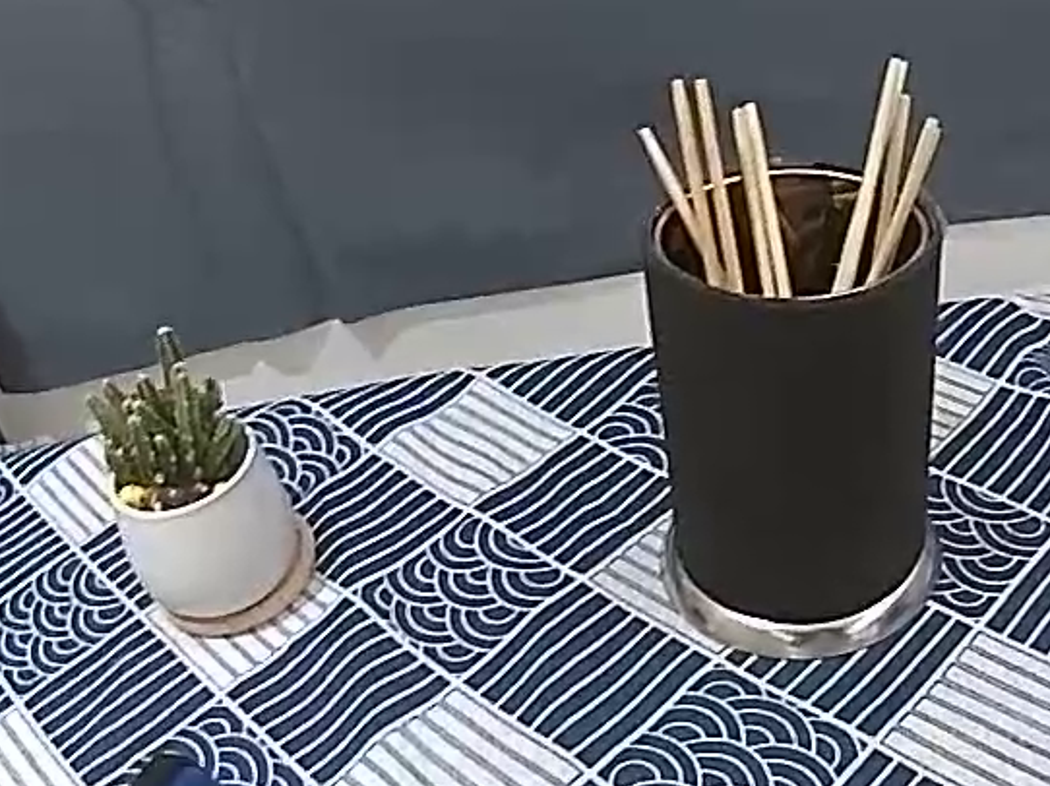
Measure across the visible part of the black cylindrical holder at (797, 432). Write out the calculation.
Actual span ~ 9.9 cm
Edge pixels: (664, 434), (929, 426)
Apparent span = sqrt((929 - 664)**2 + (434 - 426)**2) = 265 px
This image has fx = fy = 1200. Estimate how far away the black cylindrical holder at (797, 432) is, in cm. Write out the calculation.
Depth = focal length * actual span / apparent span = 1200 * 9.9 / 265 = 44.8 cm
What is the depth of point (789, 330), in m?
0.388
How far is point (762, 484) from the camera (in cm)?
42.9
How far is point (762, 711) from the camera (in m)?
0.455
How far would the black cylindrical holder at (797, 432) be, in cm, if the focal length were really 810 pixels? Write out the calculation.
Depth = focal length * actual span / apparent span = 810 * 9.9 / 265 = 30.3 cm
